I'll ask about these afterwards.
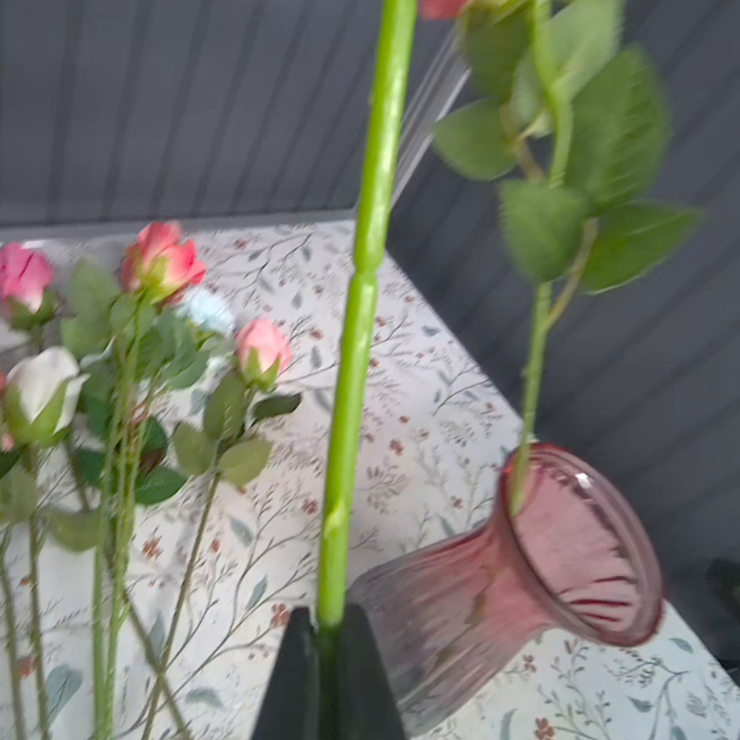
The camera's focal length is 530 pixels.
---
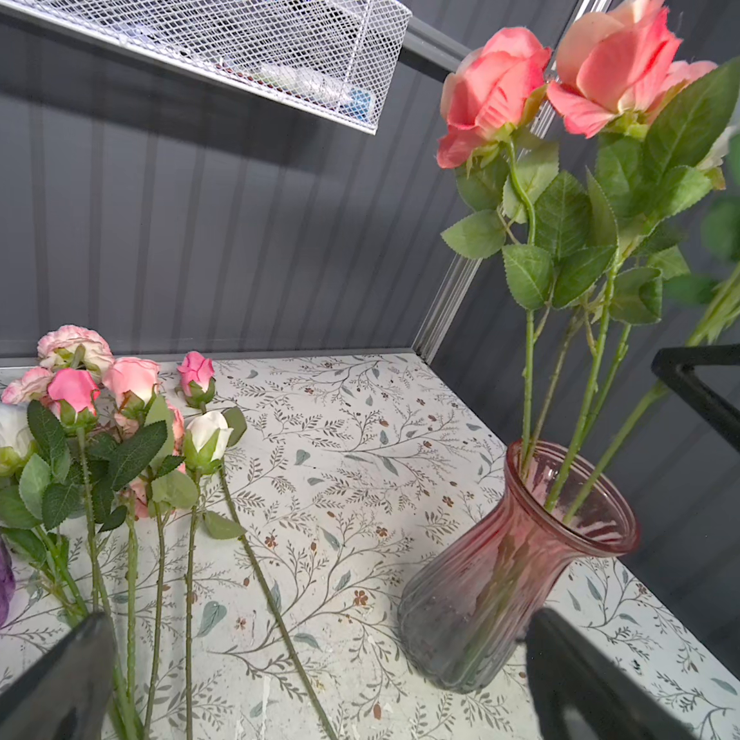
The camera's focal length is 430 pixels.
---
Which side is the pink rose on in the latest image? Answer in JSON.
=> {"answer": "right"}
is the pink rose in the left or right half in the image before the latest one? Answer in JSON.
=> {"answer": "left"}
